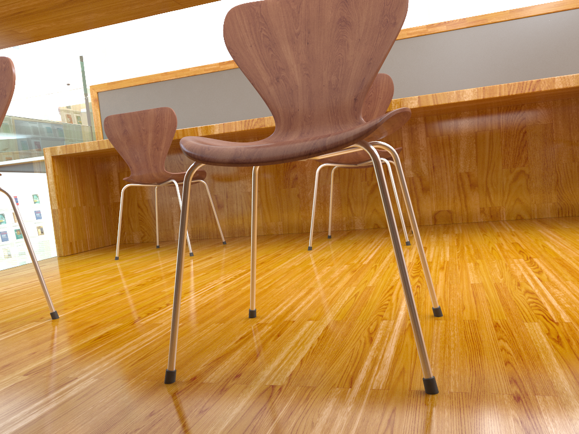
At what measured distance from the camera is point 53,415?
0.72 m

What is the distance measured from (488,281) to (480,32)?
66.1 inches

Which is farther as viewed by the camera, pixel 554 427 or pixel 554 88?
pixel 554 88

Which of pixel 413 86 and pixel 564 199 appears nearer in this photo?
pixel 564 199

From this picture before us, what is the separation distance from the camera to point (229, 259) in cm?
207

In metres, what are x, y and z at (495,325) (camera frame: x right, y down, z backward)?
(0.38, 0.20, -0.93)

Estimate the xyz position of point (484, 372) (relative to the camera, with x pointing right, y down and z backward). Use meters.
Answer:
(0.28, 0.23, -0.73)

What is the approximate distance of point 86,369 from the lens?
0.91m

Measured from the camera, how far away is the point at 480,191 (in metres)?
2.52

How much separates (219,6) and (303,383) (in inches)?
431

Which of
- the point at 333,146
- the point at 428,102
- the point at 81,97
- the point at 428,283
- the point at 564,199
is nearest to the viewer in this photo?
the point at 333,146

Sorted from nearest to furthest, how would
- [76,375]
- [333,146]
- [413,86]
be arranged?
1. [333,146]
2. [76,375]
3. [413,86]

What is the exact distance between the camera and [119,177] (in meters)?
3.15

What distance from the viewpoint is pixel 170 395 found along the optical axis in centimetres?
75

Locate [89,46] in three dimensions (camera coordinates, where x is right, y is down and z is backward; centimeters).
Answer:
(-420, -358, -1054)

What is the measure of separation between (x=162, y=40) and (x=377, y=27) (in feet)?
35.9

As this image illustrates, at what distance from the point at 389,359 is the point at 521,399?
222 mm

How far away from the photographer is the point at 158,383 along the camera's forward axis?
2.64ft

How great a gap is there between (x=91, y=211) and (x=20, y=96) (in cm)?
894

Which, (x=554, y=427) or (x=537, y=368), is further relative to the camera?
(x=537, y=368)

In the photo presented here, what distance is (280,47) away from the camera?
3.45ft

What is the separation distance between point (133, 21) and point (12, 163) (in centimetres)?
933

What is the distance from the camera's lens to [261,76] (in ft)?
3.46
